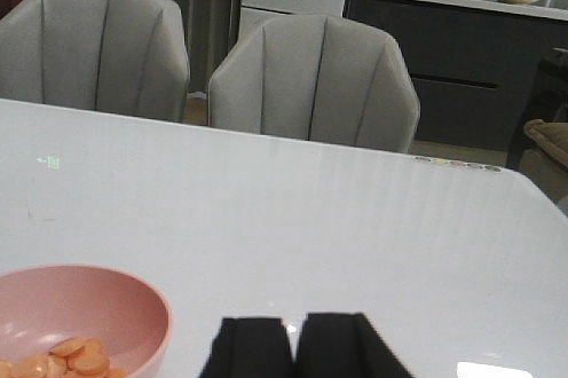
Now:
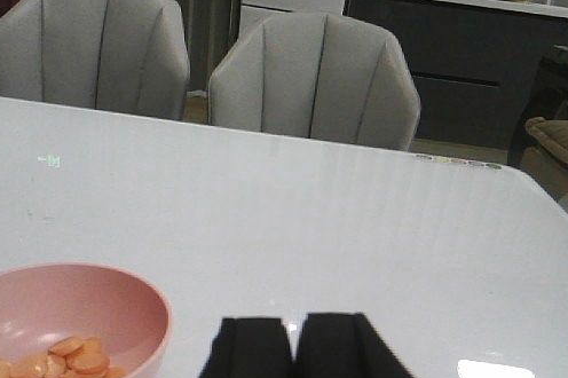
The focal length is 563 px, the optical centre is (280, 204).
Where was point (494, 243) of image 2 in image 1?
[493, 245]
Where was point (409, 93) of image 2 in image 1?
[408, 95]
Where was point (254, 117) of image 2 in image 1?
[254, 119]
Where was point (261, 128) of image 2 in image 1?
[261, 130]
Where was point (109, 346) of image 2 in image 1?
[109, 347]
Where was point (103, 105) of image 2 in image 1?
[103, 107]
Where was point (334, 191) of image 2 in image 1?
[334, 193]
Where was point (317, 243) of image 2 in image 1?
[317, 245]
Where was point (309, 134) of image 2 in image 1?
[309, 136]
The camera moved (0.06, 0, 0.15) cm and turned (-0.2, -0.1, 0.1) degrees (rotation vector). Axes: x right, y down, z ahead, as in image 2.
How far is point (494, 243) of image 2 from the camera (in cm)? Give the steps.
Match in image 1: (493, 245)
Lens distortion: small
With the camera's turn undone = (493, 245) rotated by (0.2, 0.1, -0.1) degrees = (494, 243)
Disparity in x = 494 - 494 = 0 px, too small to triangulate
Depth by eye ≈ 64.6 cm
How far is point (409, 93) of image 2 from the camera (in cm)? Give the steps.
Match in image 1: (408, 95)
Lens distortion: small
With the camera's turn undone = (408, 95) rotated by (0.2, 0.1, -0.1) degrees = (409, 93)
Disparity in x = 409 - 409 = 0 px, too small to triangulate
Depth by eye ≈ 121.6 cm
